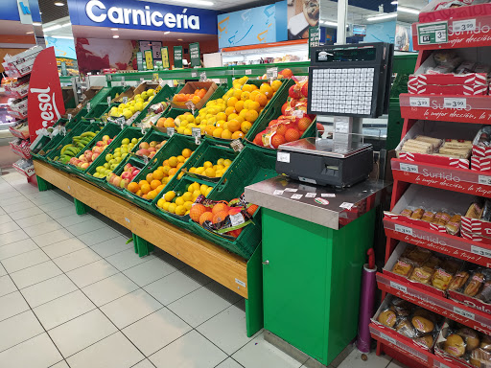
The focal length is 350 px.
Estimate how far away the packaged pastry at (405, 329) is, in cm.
210.0
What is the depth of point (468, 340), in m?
1.936
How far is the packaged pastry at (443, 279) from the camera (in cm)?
200.8
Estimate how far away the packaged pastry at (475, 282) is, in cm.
188.2
